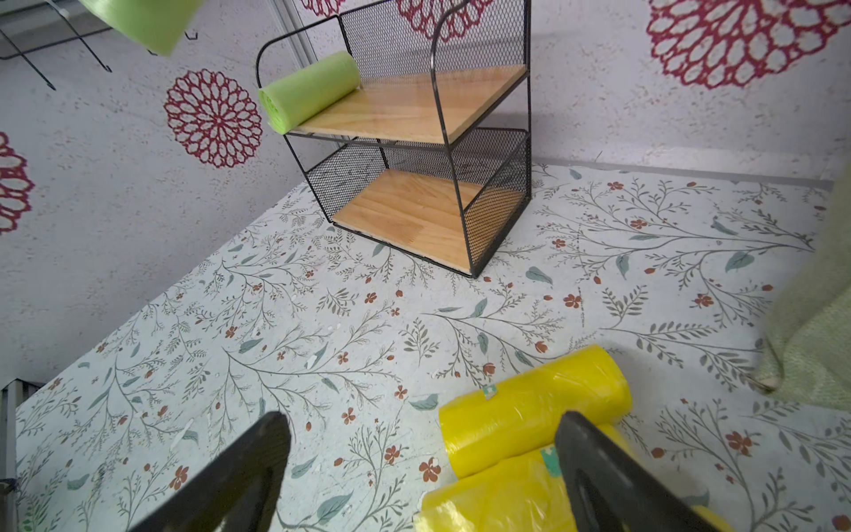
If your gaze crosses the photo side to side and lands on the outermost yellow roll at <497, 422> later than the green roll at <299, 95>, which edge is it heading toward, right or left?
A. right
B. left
A.
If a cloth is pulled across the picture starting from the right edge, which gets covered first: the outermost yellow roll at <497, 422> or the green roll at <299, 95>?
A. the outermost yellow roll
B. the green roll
A.
